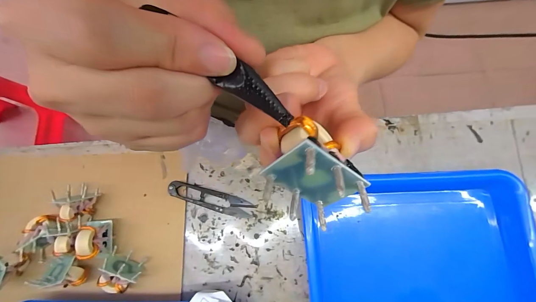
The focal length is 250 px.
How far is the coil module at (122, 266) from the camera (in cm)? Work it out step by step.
Opposite edges: (98, 269), (144, 269)
True size ~ 4.8 cm
Size in pixels = 144 - 98 = 46 px
Distance = focal length * true size / size in pixels = 250 * 4.8 / 46 = 26.1 cm
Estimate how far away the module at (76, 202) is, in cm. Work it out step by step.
Opposite edges: (51, 194), (101, 194)
True size ~ 5.6 cm
Size in pixels = 101 - 51 = 50 px
Distance = focal length * true size / size in pixels = 250 * 5.6 / 50 = 28.0 cm
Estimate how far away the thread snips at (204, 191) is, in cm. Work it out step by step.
Opposite edges: (169, 183), (256, 207)
True size ~ 10.8 cm
Size in pixels = sqrt((256 - 169)**2 + (207 - 183)**2) = 90 px
Distance = focal length * true size / size in pixels = 250 * 10.8 / 90 = 30.0 cm
